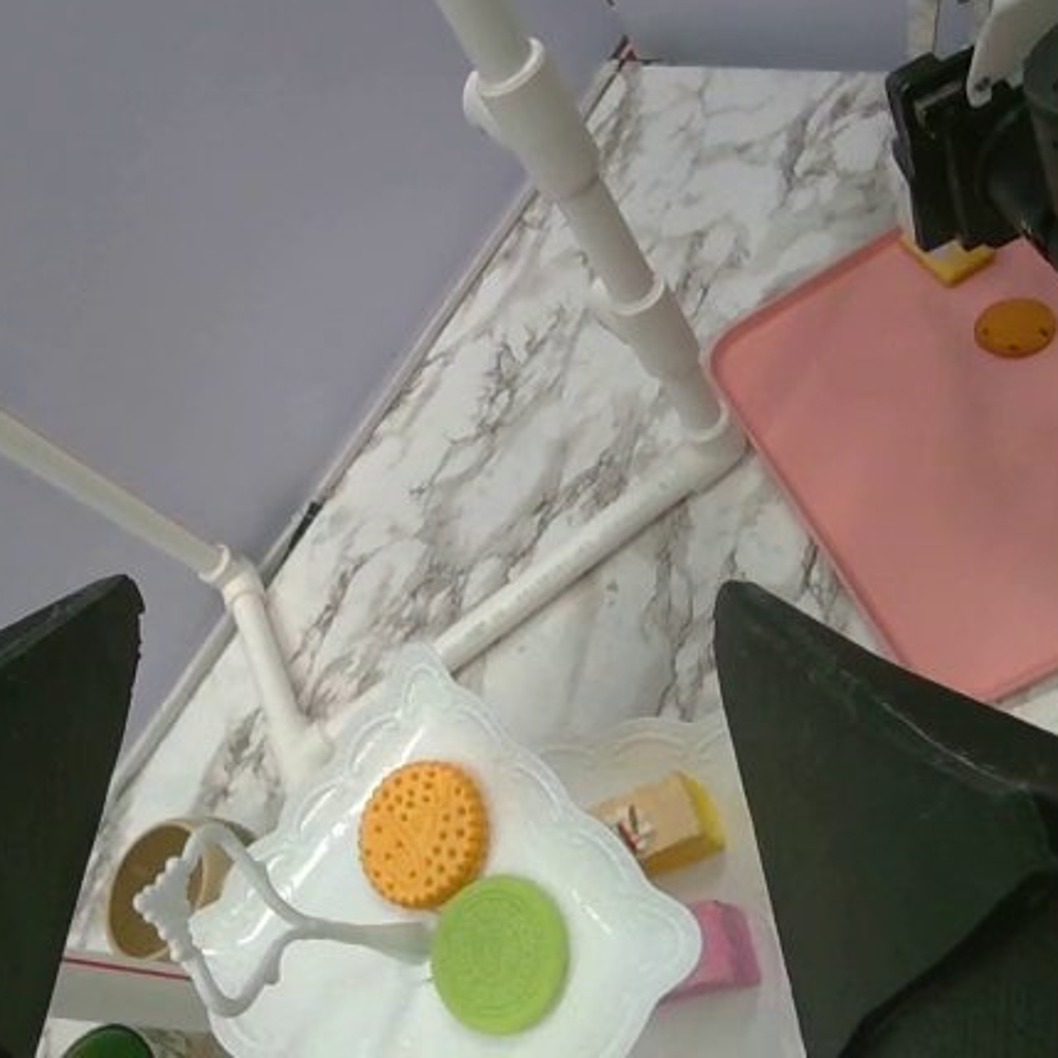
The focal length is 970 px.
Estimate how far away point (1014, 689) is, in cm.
48.7
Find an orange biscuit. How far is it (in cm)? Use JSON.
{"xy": [425, 817], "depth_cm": 32.6}
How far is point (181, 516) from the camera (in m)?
0.768
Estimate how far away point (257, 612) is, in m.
0.774
